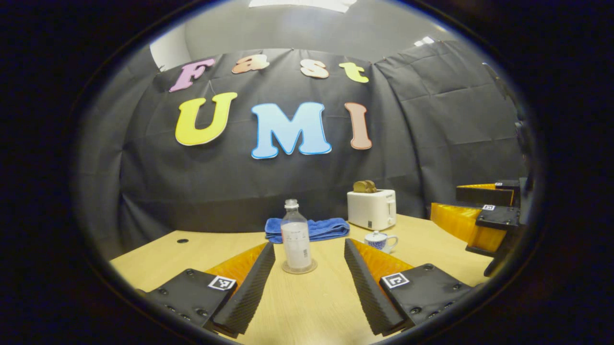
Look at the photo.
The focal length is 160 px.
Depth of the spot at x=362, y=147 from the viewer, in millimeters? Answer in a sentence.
It's about 784mm away.
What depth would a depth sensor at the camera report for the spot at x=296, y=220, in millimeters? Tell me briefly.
Looks like 320mm.
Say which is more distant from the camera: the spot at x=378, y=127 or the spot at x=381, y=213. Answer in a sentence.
The spot at x=378, y=127 is the more distant one.
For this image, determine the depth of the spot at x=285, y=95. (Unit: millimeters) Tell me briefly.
Depth: 705mm.
